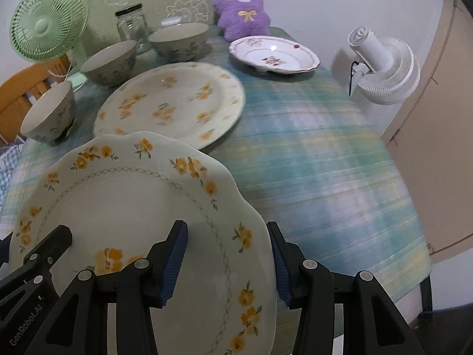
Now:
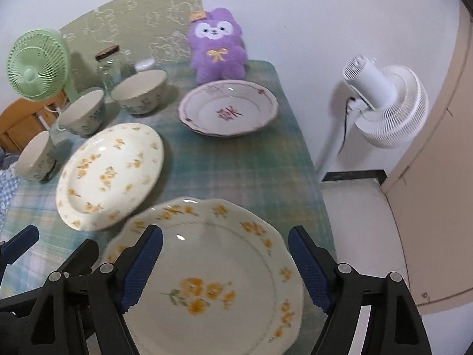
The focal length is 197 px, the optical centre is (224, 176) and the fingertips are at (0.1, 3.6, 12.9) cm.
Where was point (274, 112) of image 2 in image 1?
[317, 60]
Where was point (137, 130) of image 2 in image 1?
[193, 67]
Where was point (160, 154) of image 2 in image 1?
[236, 81]
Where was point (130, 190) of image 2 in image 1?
[204, 118]
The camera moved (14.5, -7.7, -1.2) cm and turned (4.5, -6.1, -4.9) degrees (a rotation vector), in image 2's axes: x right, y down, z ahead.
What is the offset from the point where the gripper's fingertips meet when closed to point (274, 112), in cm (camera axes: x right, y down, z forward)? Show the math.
Match in image 1: (317, 60)
Lens distortion: too large to triangulate
Depth by eye: about 30.6 cm
Right of the camera: about 8.1 cm
Down from the camera: about -10.4 cm
Offset = (right, down, depth) - fingertips = (8.1, -10.4, 30.6) - (0.1, 3.6, 12.9) = (8.0, -14.0, 17.7) cm
Between the fingers? no
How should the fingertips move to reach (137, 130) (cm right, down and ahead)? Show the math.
Match in image 1: (193, 67)
Lens distortion: too large to triangulate
Depth by eye: about 30.8 cm
Right of the camera: about -15.1 cm
Down from the camera: about -7.8 cm
Offset = (right, down, depth) - fingertips = (-15.1, -7.8, 30.8) - (0.1, 3.6, 12.9) = (-15.2, -11.4, 17.9) cm
Between the fingers? no
